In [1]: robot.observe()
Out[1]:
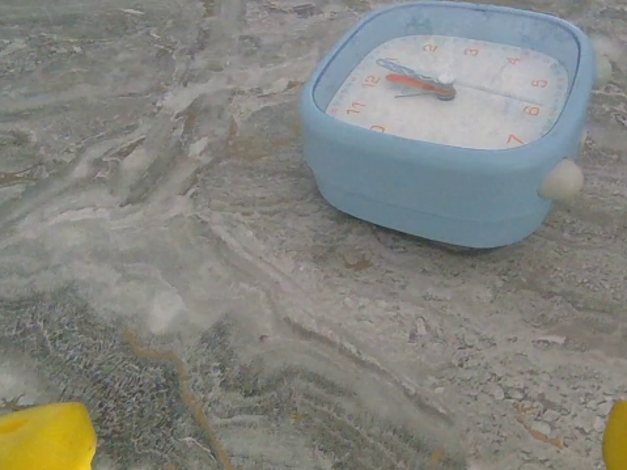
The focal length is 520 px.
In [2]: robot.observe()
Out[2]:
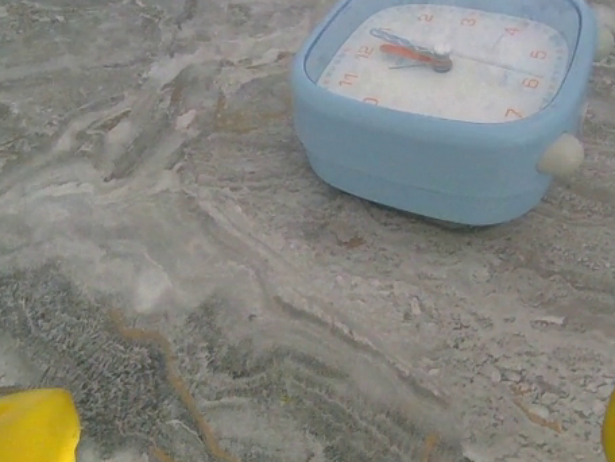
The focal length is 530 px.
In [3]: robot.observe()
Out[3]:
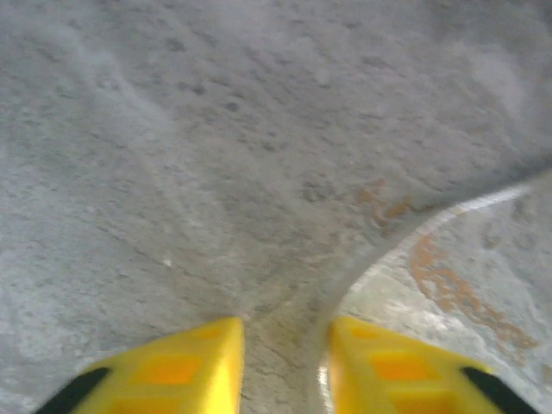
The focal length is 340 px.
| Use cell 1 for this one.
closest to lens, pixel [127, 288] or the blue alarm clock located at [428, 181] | the blue alarm clock located at [428, 181] |
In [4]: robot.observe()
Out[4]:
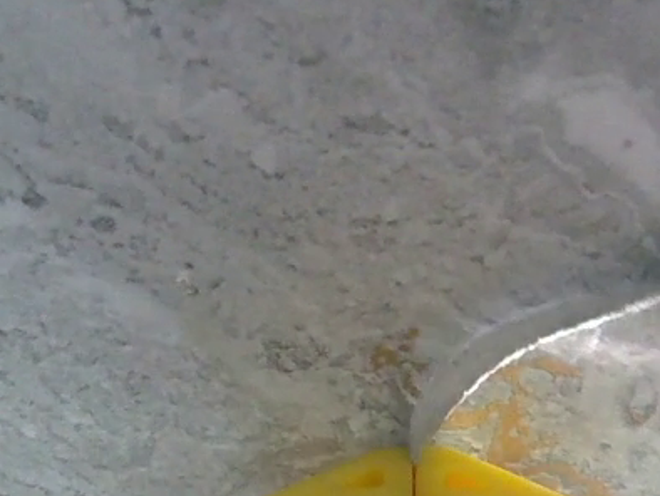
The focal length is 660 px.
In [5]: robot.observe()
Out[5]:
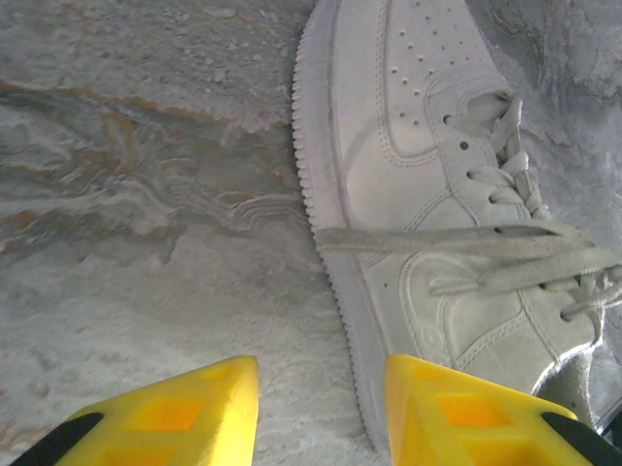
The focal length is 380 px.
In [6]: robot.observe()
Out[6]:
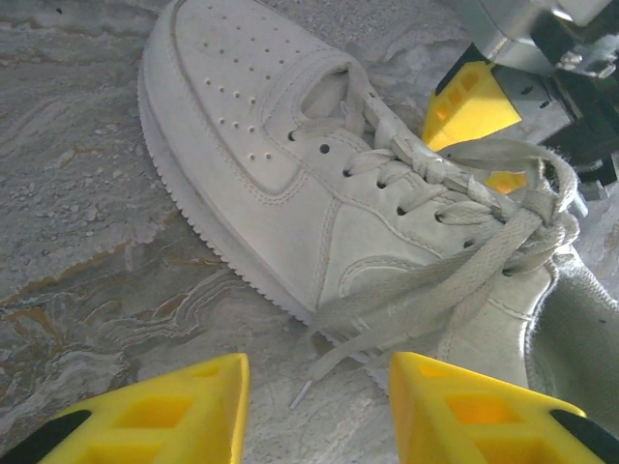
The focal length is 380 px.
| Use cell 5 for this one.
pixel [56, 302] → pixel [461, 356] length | 15.7 centimeters |
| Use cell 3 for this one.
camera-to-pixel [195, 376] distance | 6.2 centimeters |
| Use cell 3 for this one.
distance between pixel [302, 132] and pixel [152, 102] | 3.5 centimeters |
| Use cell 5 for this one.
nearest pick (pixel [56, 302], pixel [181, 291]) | pixel [56, 302] |
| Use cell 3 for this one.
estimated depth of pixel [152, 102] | 7.6 centimeters |
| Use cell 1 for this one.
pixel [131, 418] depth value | 15.0 centimeters |
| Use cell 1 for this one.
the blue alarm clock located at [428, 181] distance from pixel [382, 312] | 4.6 centimeters |
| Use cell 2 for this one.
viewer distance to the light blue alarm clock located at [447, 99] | 16.1 centimeters |
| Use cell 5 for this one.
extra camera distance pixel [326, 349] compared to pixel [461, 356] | 5.3 centimeters |
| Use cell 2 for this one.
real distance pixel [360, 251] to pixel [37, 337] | 10.3 centimeters |
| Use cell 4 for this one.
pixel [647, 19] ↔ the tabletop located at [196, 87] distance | 4.9 centimeters |
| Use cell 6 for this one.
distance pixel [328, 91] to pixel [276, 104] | 2.1 centimeters |
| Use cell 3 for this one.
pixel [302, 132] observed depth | 7.9 centimeters |
